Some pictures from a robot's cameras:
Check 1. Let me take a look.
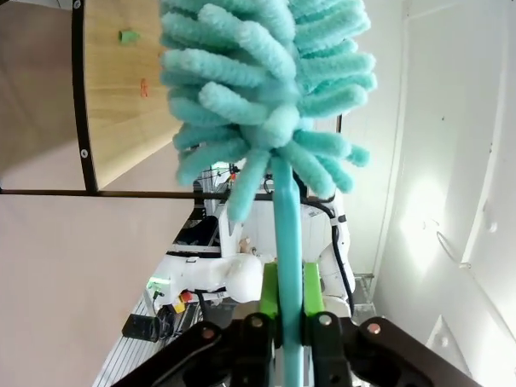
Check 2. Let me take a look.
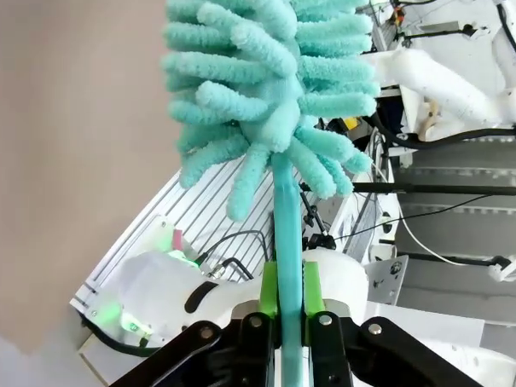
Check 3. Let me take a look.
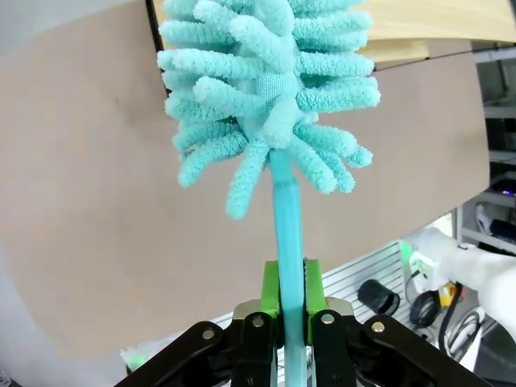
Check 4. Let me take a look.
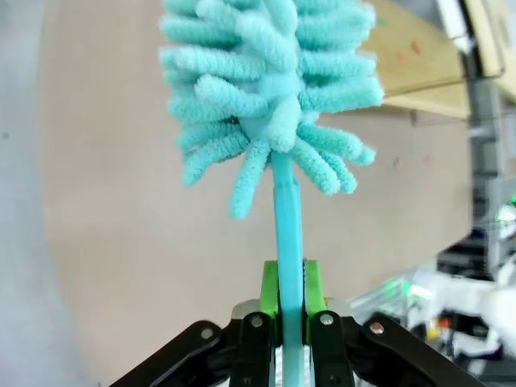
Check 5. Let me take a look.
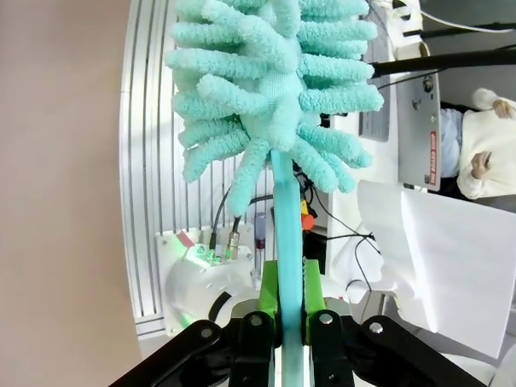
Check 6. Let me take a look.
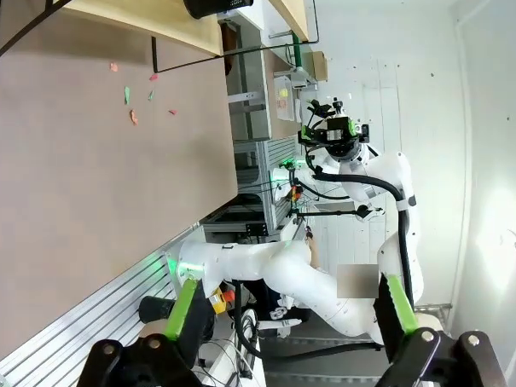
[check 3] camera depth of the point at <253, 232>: 2 ft
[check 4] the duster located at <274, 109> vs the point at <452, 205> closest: the duster located at <274, 109>
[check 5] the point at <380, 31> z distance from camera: 3 ft
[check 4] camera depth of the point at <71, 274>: 1 ft
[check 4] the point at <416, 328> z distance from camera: 3 ft
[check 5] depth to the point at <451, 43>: 6 ft
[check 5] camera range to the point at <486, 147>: 4 ft
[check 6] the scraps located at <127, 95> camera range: 2 ft
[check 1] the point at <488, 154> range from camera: 6 ft
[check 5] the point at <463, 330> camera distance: 2 ft
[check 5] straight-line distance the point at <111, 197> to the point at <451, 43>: 9 ft
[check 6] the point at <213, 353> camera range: 3 ft
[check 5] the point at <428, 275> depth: 2 ft
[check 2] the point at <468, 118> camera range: 2 ft
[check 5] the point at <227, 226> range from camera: 2 ft
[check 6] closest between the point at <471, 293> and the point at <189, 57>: the point at <189, 57>
